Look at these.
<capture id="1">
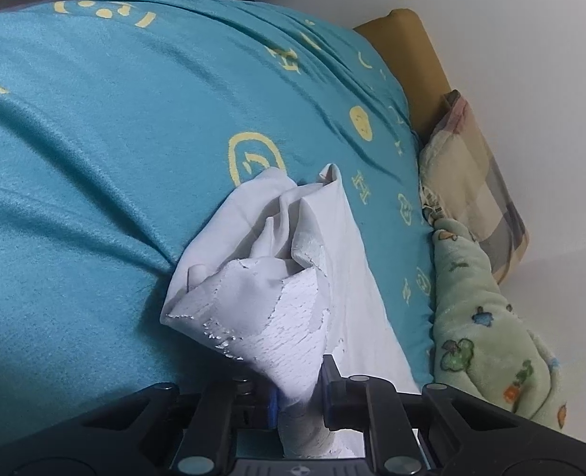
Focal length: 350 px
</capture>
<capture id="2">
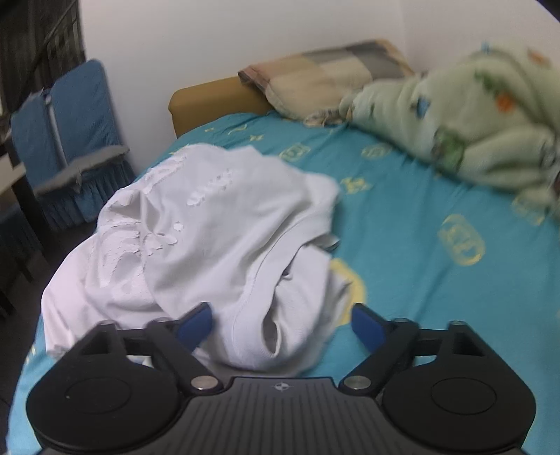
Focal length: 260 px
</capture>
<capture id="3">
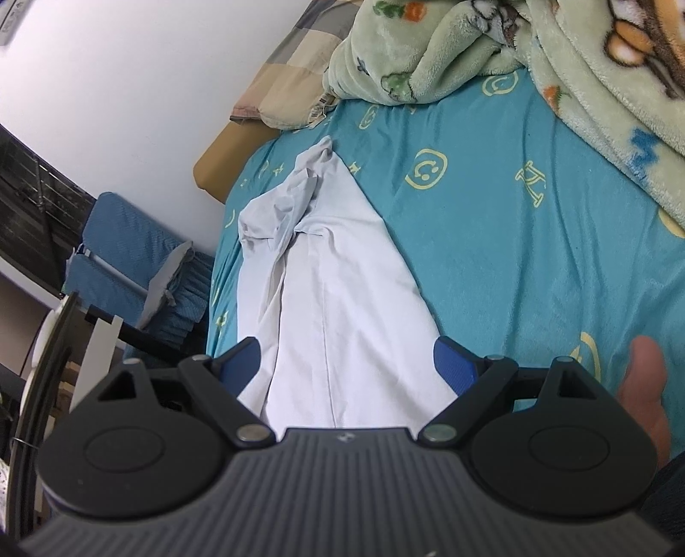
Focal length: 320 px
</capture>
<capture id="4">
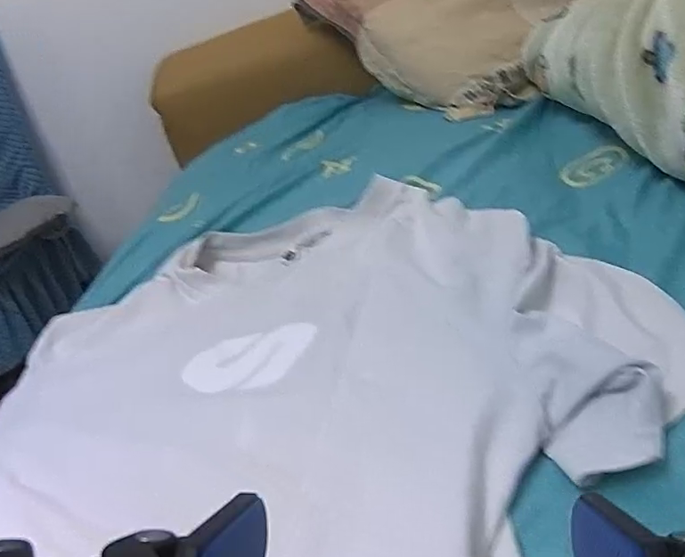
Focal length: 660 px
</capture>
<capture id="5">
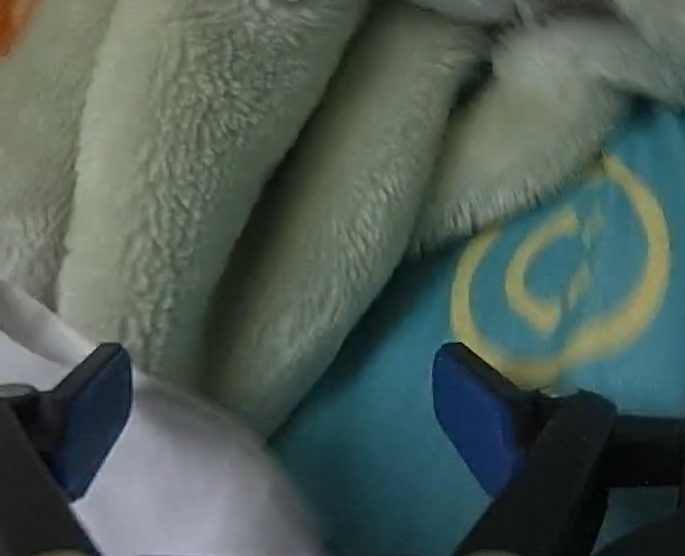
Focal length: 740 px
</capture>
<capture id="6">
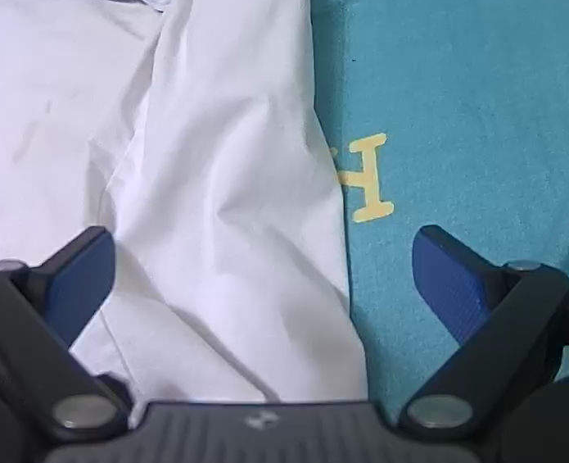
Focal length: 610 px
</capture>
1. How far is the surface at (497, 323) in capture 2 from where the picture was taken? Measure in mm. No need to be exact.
~185 millimeters
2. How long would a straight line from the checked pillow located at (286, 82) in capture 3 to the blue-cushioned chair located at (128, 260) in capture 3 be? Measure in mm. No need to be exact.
~1151 millimeters
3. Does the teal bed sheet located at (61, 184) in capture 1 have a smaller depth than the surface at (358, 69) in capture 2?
yes
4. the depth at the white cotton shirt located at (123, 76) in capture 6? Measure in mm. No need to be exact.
~359 millimeters
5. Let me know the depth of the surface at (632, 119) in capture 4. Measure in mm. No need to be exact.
~523 millimeters
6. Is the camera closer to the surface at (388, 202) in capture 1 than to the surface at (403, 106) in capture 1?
yes
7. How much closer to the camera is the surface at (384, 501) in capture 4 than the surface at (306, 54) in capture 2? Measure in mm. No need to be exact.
500 millimeters
